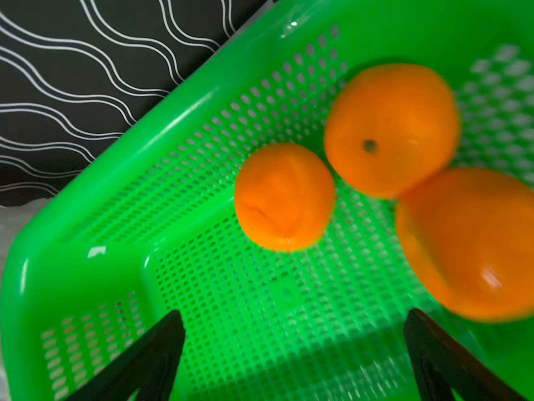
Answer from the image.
gripper tip distance to the green basket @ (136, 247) ... 8 inches
